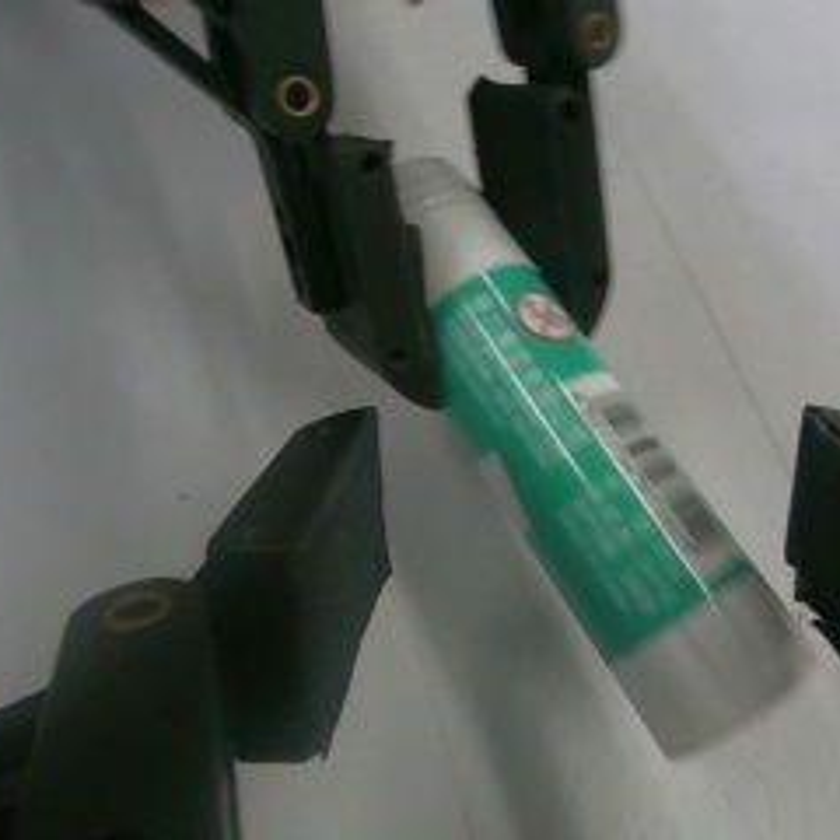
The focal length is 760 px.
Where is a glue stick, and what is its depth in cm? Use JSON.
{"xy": [666, 596], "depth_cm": 9.7}
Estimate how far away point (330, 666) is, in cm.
7.7
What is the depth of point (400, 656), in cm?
14.0
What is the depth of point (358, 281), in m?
0.103
